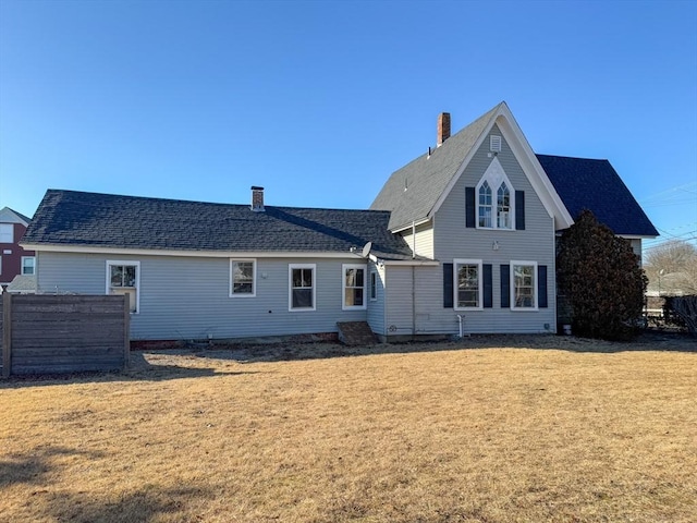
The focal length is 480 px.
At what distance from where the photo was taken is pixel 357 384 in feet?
29.2

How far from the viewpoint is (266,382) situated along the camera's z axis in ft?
29.7

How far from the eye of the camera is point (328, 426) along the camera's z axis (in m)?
6.05

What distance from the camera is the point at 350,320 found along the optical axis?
1720 cm

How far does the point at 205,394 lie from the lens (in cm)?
800

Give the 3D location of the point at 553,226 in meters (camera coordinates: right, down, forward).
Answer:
(7.48, -1.29, 17.64)

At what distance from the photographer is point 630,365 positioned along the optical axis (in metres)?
10.9

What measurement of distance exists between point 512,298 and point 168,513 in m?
15.1

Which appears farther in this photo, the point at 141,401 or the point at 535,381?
the point at 535,381

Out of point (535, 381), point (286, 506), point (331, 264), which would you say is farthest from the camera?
point (331, 264)

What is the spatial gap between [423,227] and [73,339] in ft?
37.1

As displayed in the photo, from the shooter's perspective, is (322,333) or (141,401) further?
(322,333)

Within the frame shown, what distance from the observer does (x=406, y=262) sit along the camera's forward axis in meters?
15.8

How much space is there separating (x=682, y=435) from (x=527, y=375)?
403 cm

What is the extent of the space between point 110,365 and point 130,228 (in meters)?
6.67

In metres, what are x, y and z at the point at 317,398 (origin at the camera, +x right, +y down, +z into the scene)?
(-0.49, 2.17, 7.70)

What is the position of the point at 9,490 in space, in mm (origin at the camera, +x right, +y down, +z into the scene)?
(-2946, 1991, 4207)

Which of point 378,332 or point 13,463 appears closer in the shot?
point 13,463

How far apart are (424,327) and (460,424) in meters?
10.1

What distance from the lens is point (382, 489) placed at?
164 inches

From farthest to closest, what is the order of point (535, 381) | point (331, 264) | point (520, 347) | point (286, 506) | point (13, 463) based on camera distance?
1. point (331, 264)
2. point (520, 347)
3. point (535, 381)
4. point (13, 463)
5. point (286, 506)

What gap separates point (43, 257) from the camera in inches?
562

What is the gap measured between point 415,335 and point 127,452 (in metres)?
11.8
